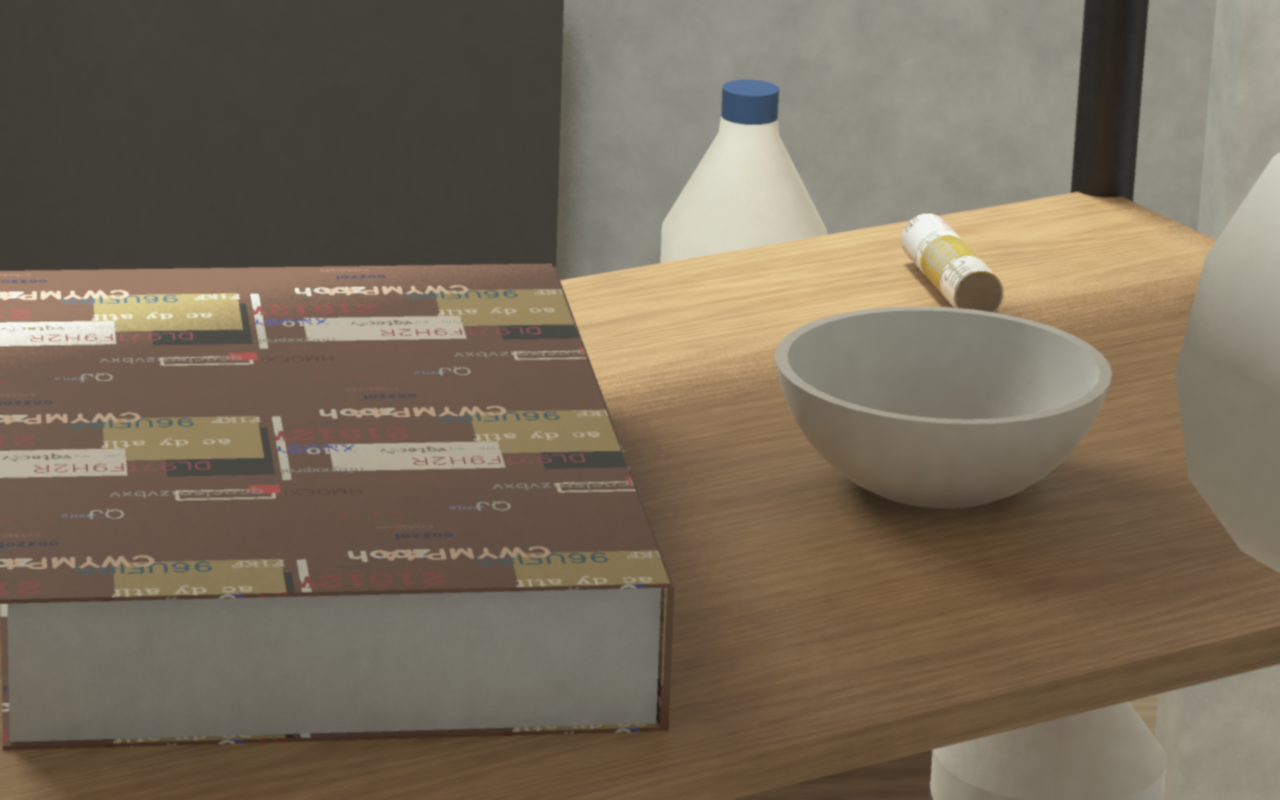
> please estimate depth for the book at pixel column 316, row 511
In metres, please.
The camera is 0.963 m from the book at pixel column 316, row 511.
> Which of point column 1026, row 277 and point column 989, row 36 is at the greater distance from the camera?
I'd go with point column 989, row 36.
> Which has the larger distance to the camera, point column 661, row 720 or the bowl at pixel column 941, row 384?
Probably the bowl at pixel column 941, row 384.
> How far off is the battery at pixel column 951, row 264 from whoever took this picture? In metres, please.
Depth: 1.202 m.
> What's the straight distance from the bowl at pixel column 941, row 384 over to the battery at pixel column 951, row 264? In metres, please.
Close to 0.098 m.
